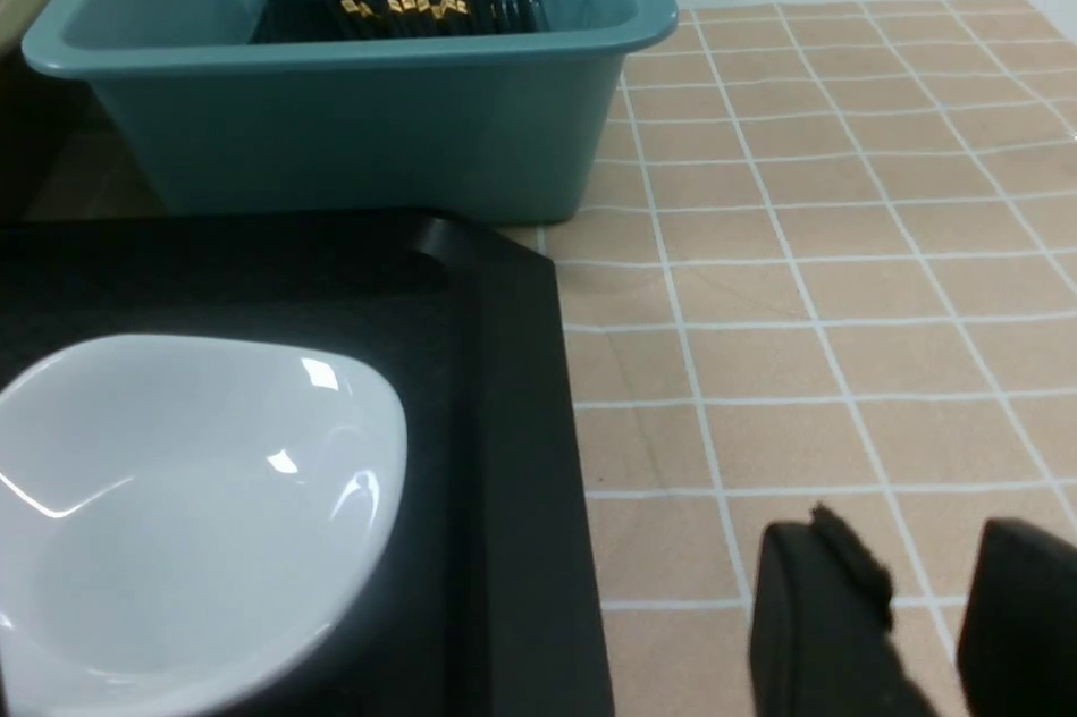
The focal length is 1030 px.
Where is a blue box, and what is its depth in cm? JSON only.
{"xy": [341, 140], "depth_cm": 37.0}
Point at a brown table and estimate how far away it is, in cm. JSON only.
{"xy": [906, 297], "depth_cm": 37.2}
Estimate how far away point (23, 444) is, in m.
0.29
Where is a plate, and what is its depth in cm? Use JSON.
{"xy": [158, 490], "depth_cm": 29.3}
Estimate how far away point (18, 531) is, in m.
0.28
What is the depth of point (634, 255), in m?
0.40
